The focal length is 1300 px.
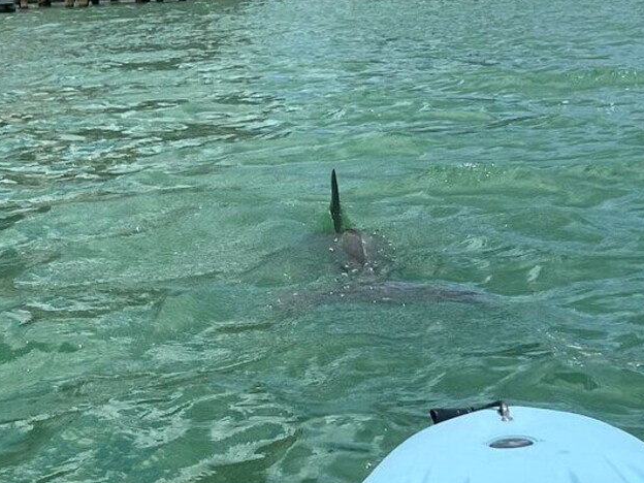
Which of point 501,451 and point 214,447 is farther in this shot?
point 214,447

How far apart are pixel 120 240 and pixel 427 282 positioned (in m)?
2.40

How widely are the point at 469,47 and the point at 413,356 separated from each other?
15528 mm

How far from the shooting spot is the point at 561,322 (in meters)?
6.33

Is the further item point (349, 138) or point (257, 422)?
point (349, 138)

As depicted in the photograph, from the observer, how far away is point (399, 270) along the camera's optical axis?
724cm

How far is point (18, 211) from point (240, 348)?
3.86m

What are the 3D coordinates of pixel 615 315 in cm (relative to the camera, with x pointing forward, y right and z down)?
(636, 144, 36)

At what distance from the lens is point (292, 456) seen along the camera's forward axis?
495cm

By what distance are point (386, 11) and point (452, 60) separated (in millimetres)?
13601

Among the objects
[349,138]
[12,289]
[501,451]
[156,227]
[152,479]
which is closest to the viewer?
[501,451]

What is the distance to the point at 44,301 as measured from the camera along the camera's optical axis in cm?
716

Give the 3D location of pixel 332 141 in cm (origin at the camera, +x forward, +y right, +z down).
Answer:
(1212, 10, -93)

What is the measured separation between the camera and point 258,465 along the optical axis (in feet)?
16.1

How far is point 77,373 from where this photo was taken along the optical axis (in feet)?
19.9

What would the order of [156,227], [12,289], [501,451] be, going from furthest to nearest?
[156,227] > [12,289] > [501,451]

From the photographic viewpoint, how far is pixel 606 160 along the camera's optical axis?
1017cm

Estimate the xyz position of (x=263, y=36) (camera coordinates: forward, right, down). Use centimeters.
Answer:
(2475, -111, -389)

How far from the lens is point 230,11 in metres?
33.6

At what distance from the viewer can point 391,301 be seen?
6.59m

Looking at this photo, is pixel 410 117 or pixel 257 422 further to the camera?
pixel 410 117

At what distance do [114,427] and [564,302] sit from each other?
2.50 meters

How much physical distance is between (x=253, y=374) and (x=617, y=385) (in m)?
1.60
